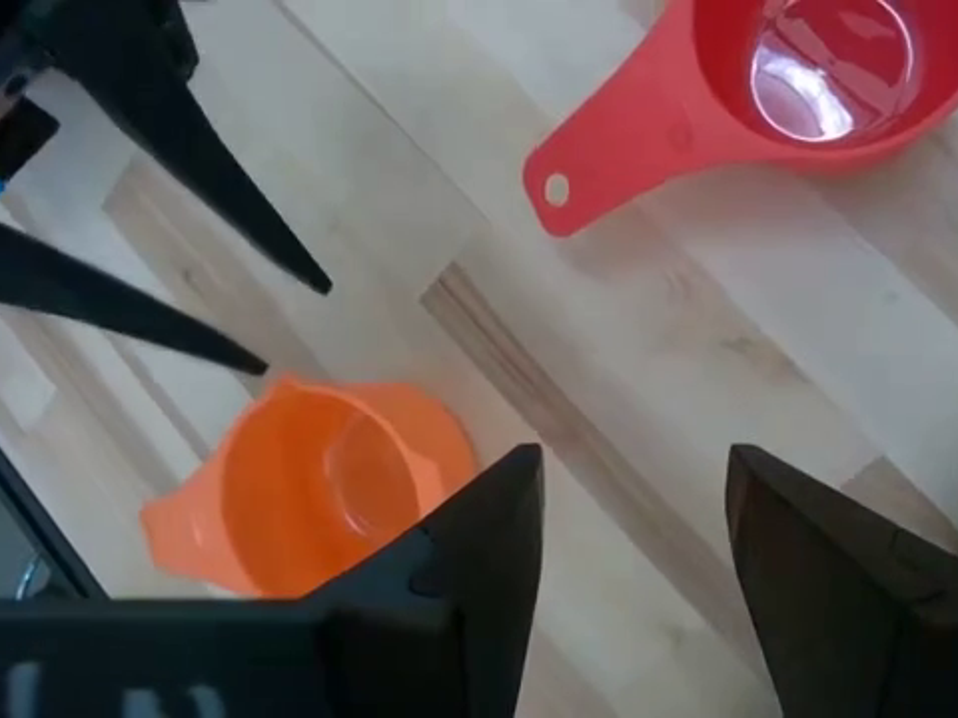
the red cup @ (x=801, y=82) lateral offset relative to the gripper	right 6.1 cm
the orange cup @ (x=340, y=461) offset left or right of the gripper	left 11.0 cm
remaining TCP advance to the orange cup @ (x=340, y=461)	14.3 cm
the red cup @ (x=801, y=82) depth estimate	20.8 cm
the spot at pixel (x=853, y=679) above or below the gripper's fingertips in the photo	below
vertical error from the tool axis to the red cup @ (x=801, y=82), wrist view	up 6.8 cm
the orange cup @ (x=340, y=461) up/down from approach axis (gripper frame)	down 7.7 cm
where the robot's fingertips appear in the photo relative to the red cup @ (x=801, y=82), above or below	below
